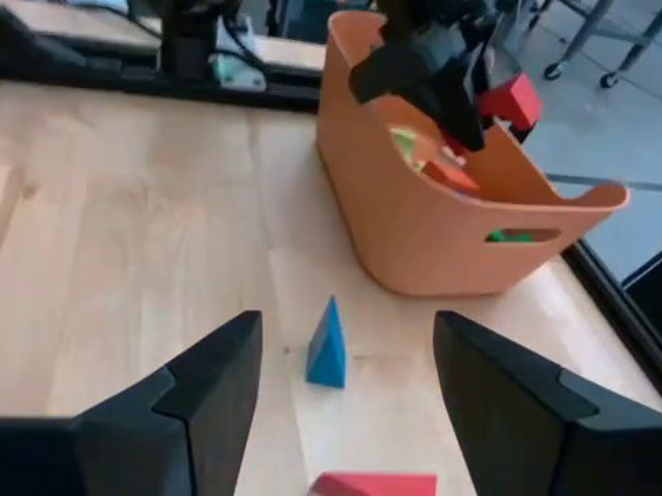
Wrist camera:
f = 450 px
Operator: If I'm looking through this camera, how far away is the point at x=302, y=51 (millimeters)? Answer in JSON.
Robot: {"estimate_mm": 620}
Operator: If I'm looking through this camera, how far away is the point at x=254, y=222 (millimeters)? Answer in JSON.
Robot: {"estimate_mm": 378}
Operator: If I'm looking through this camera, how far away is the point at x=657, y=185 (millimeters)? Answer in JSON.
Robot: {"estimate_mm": 2603}
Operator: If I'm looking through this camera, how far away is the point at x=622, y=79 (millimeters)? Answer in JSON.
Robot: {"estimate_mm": 3683}
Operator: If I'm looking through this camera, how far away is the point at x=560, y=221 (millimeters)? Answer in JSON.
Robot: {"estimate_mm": 306}
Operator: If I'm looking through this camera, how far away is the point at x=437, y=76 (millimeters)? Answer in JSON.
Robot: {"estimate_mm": 302}
